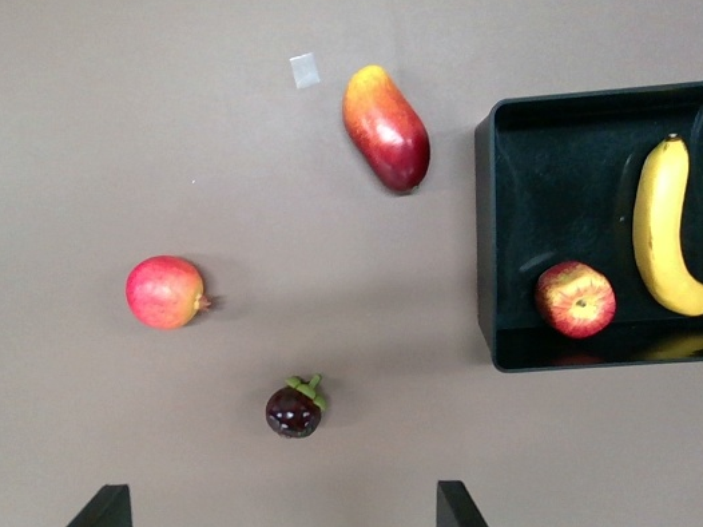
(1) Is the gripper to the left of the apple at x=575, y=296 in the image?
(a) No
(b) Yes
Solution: b
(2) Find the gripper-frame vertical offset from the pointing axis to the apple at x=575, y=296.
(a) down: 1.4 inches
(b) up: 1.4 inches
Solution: b
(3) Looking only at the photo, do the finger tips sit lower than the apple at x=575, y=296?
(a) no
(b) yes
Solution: b
